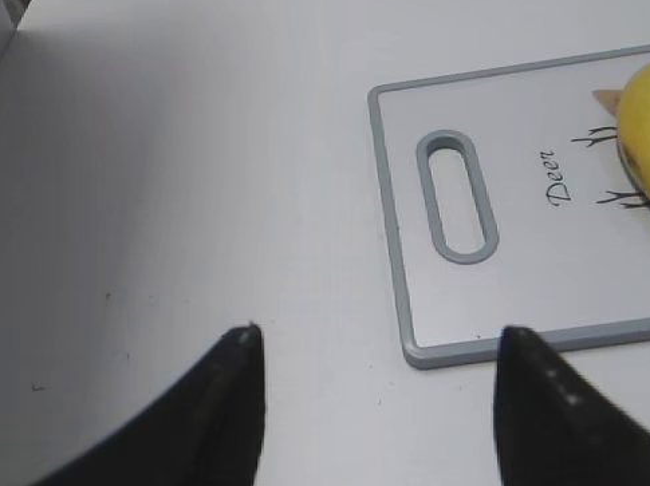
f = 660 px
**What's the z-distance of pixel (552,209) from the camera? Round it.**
16 inches

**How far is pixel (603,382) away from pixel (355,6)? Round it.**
15 inches

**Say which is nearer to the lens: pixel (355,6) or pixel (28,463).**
pixel (28,463)

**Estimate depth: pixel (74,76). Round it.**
21 inches

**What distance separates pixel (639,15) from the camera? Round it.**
20 inches

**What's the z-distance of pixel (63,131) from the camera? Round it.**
20 inches

